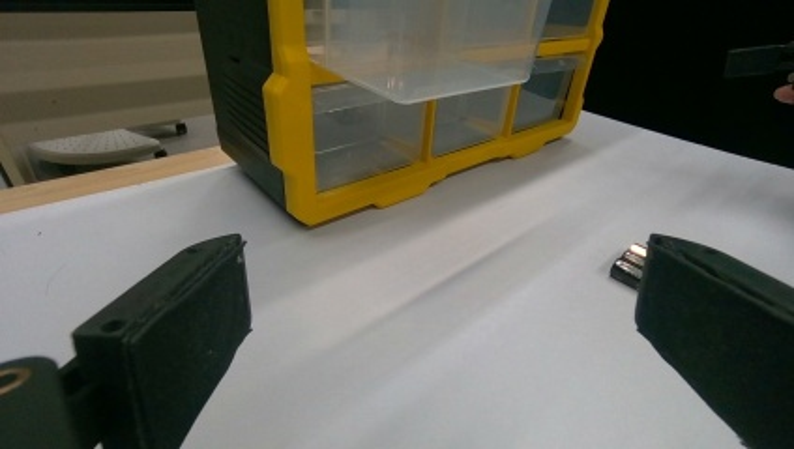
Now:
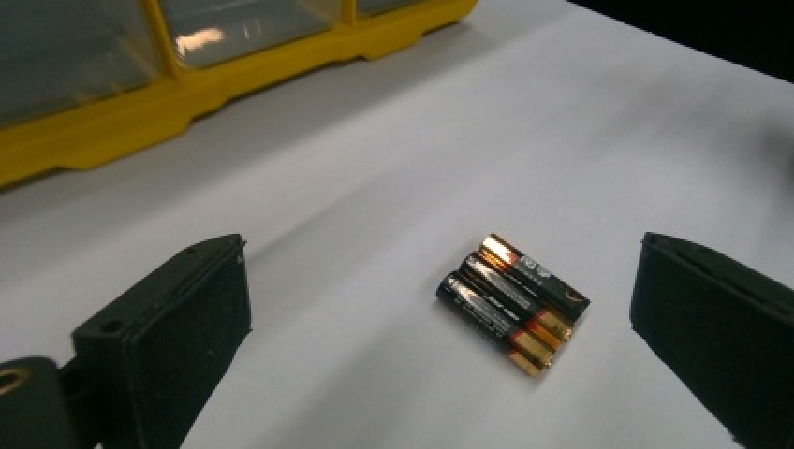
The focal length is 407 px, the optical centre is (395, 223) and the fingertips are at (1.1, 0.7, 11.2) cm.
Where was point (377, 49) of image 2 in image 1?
[520, 151]
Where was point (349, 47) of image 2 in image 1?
[505, 150]
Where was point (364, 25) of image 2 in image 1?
[513, 137]
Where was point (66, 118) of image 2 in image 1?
[377, 179]
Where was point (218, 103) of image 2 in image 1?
[442, 177]
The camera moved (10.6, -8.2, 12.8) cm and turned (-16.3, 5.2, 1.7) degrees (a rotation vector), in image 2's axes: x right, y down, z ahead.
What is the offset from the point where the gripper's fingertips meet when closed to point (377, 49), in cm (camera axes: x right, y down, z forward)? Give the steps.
Same point in image 1: (520, 151)
Lens distortion: small
Without the rotation = (520, 151) rotated by (16.3, -5.2, -1.7) degrees = (486, 21)
Shift in x = 486 - 377 = 109 px
Pixels from centre = 486 - 395 = 91 px
Depth = (focal length * move right - pixels from centre * move ahead) / shift = (407 * 10.6 - 91 * 12.8) / 109 = (4314.2 - 1164.8) / 109 = 3149.4 / 109 = 28.9 cm
Right of the camera = (x - centre x) * depth / focal length = (377 - 395) * 28.9 / 407 = -1.3 cm
Down from the camera = (y - centre y) * depth / focal length = (49 - 223) * 28.9 / 407 = -12.4 cm
From the fingertips = (right, down, depth) - fingertips = (-1.3, -12.4, 28.9) - (1.1, 0.7, 11.2) = (-2.4, -13.1, 17.7) cm
Between the fingers? no
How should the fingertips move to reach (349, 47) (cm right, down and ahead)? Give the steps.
Same point in image 1: (505, 150)
Lens distortion: small
Without the rotation = (505, 150) rotated by (16.3, -5.2, -1.7) degrees = (471, 20)
Shift in x = 471 - 349 = 122 px
Pixels from centre = 471 - 395 = 76 px
Depth = (focal length * move right - pixels from centre * move ahead) / shift = (407 * 10.6 - 76 * 12.8) / 122 = (4314.2 - 972.8) / 122 = 3341.4 / 122 = 27.4 cm
Right of the camera = (x - centre x) * depth / focal length = (349 - 395) * 27.4 / 407 = -3.1 cm
Down from the camera = (y - centre y) * depth / focal length = (47 - 223) * 27.4 / 407 = -11.8 cm
From the fingertips = (right, down, depth) - fingertips = (-3.1, -11.8, 27.4) - (1.1, 0.7, 11.2) = (-4.2, -12.5, 16.2) cm
Between the fingers? no
